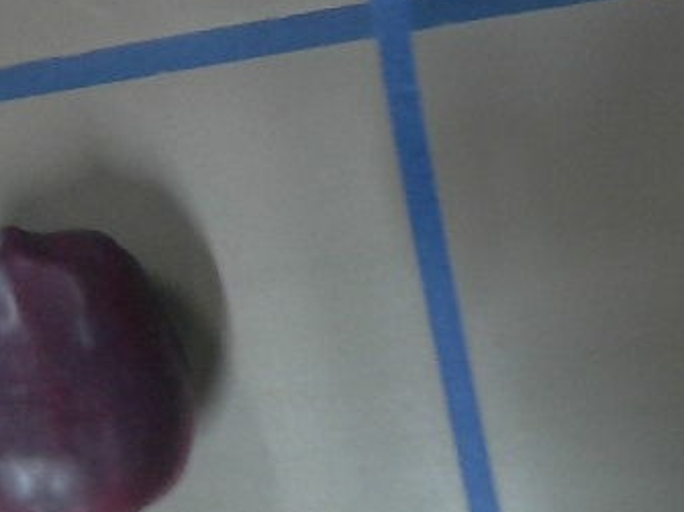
whether the point at (197, 172) is farther from the viewer than the point at (90, 413)
Answer yes or no.

Yes

the camera and the point at (239, 180) less than 60 centimetres apart? Answer yes or no.

Yes

Estimate how far from the lens the point at (517, 39) is.

Roughly 27.3 centimetres.

The point at (384, 245): more than 70 centimetres from the lens or not? Answer yes or no.

No

How far away from the viewer does the point at (180, 258) sit?

30.4 centimetres.

Estimate the true distance between the point at (521, 464) and the point at (197, 172).

About 13.6 centimetres apart.

